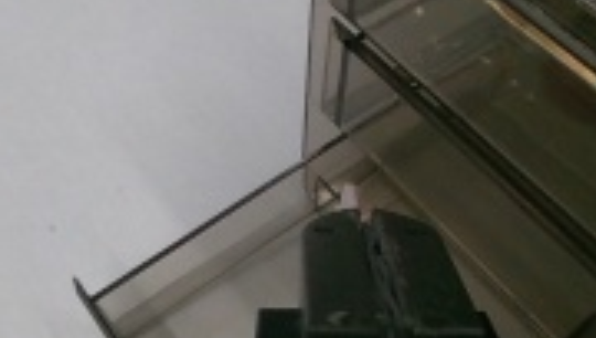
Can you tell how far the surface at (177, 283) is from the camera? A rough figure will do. I'd estimate 0.19m.
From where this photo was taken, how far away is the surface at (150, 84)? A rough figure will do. It's 0.23m away.
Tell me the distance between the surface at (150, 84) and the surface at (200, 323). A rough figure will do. Approximately 0.08m.
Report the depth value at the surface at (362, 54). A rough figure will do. Roughly 0.15m from the viewpoint.
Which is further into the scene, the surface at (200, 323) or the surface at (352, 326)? The surface at (200, 323).
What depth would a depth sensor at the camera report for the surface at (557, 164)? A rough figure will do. Somewhere near 0.12m.
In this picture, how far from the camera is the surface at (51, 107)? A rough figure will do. It's about 0.23m away.
